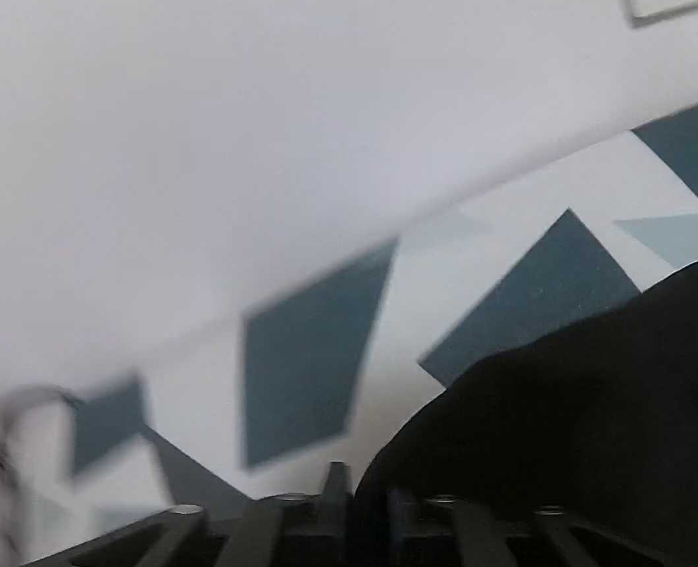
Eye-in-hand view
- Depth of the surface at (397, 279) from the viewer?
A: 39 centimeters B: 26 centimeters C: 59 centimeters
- B
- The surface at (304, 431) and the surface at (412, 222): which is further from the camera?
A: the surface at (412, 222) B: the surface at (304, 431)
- A
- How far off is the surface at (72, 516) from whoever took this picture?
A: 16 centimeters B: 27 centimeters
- B
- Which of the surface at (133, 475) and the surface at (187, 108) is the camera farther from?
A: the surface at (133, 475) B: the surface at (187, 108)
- A
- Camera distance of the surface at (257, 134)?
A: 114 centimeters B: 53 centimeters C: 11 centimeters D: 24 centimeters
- D
